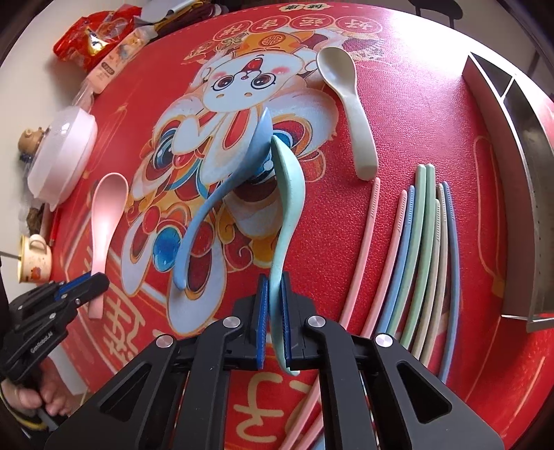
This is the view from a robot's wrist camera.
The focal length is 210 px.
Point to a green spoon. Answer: (x=287, y=194)
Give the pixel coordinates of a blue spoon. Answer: (x=251, y=157)
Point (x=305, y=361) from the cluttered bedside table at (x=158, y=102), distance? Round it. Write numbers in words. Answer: not in the image
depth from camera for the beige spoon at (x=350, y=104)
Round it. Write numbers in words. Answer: five inches
